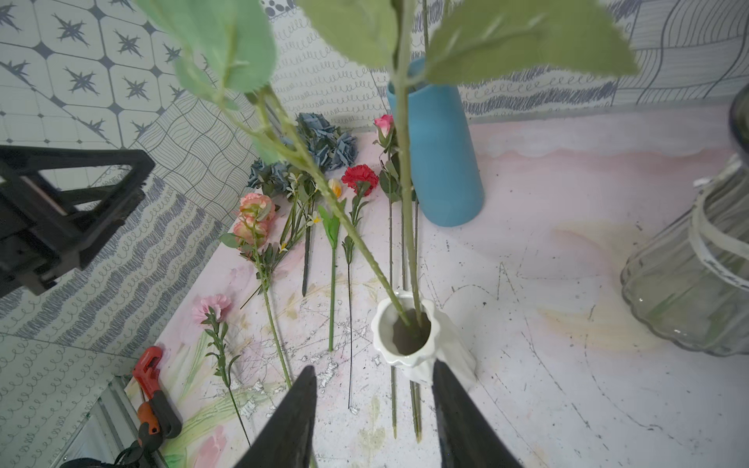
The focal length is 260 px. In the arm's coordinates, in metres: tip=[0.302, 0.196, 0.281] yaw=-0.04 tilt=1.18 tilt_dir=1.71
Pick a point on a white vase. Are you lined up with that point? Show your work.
White vase: pixel (453, 352)
Spot straight below the gripper: (468, 431)
Offset right in the picture ≈ 0.014 m (as if seen from straight overhead; perspective puts the point's pixel left of the landing spot)
Offset up in the picture ≈ 0.041 m
Picture right, in the arm's axes = (cos(yaw), sin(yaw)) = (cos(-0.04), sin(-0.04)) = (0.999, -0.040)
Picture up, in the arm's axes = (-sin(yaw), cos(yaw)) = (0.040, 0.999)
Move = offset right × picture right + offset up × picture up = 0.014 × (0.999, -0.040) + 0.041 × (0.040, 0.999) = (0.016, 0.040) m
Target = tip + move = (0.302, 0.196) + (0.016, 0.040) = (0.318, 0.236) m
Distance to move = √(0.016² + 0.040²) = 0.043 m
Lined up (within 0.02 m)? 0.043 ≥ 0.02, so no
